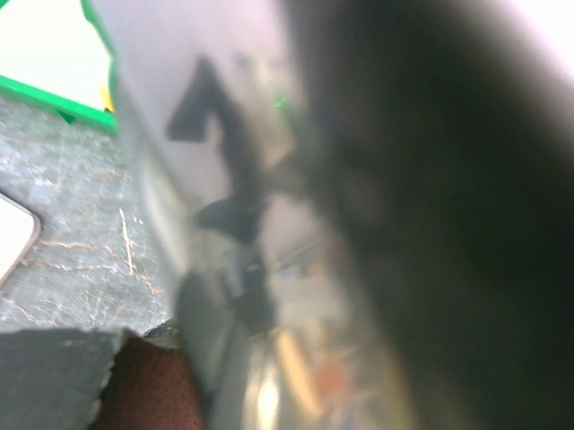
Camera-to-surface at (43, 232) range (cm)? Number only.
33.8
camera to the surface at (113, 156) distance pls
I need it in cm. Number only.
36.6
How far is the surface at (37, 230) away from the surface at (65, 120) (cm)? Number only.
12.1
